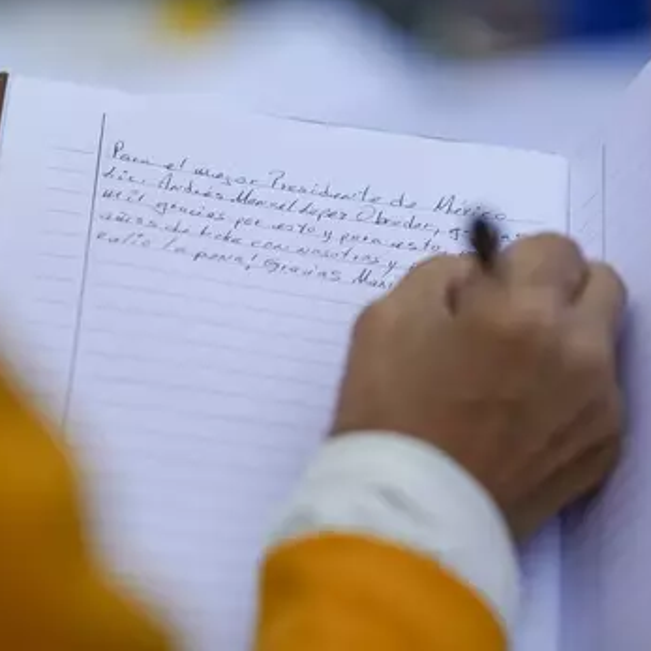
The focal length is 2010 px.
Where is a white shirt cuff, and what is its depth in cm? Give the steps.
Position in the image: (409, 511)
Edges: (312, 462), (516, 561)
Size in pixels = sqrt((516 - 312)**2 + (561 - 462)**2) = 227 px
Actual size ~ 7.5 cm
Distance from the camera = focal length * actual size / size in pixels = 2010 * 7.5 / 227 = 66.4 cm
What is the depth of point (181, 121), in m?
0.782
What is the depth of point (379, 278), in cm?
76.0
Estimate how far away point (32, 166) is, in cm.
76.3
